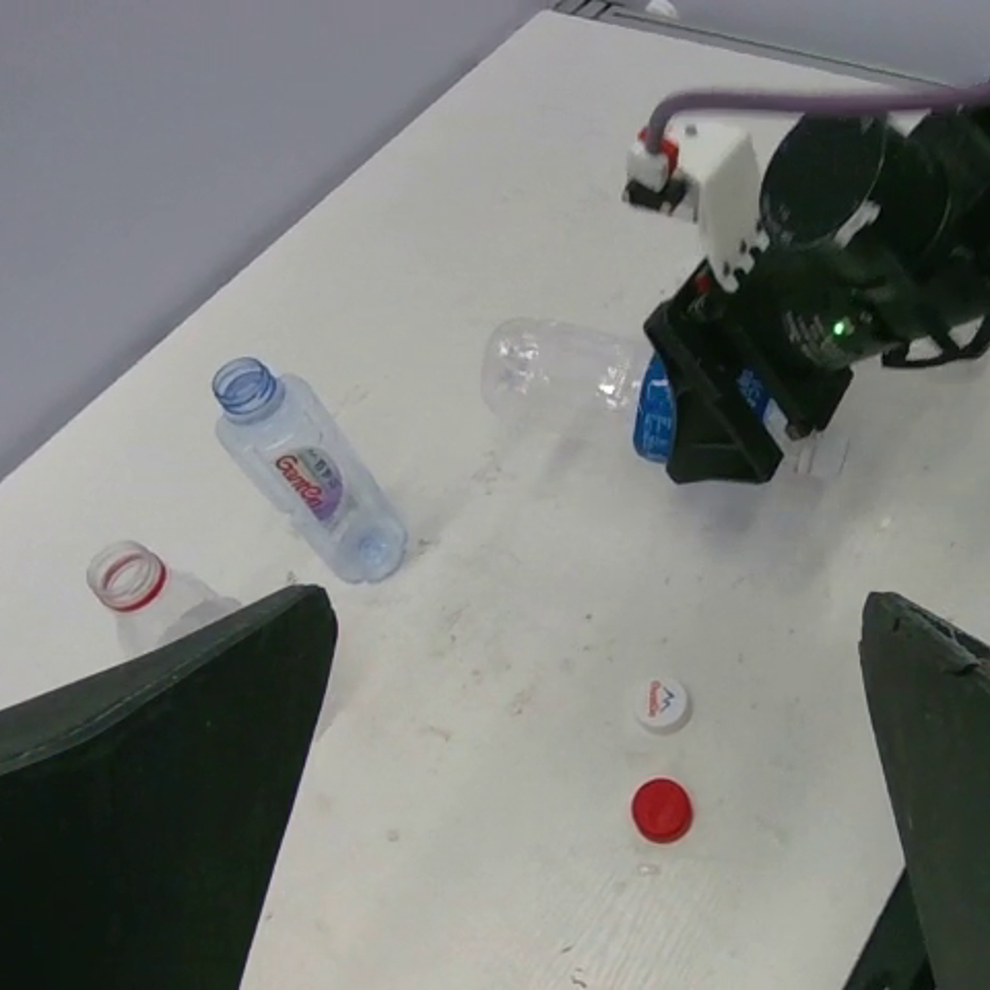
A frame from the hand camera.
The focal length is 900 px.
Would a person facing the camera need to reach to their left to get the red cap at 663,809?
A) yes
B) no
A) yes
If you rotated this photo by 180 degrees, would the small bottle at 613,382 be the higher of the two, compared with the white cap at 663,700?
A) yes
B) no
B) no
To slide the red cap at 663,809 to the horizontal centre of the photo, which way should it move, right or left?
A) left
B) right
A) left
